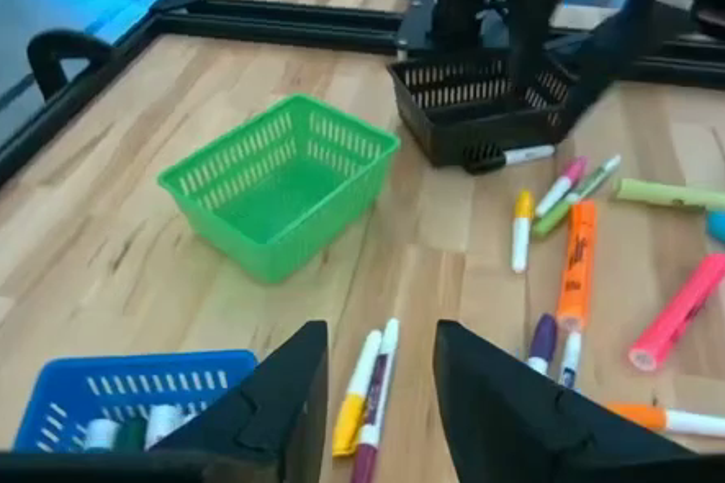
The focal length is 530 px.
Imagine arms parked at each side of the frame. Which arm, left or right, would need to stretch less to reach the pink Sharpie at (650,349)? Right
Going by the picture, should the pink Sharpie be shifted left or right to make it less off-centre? Left
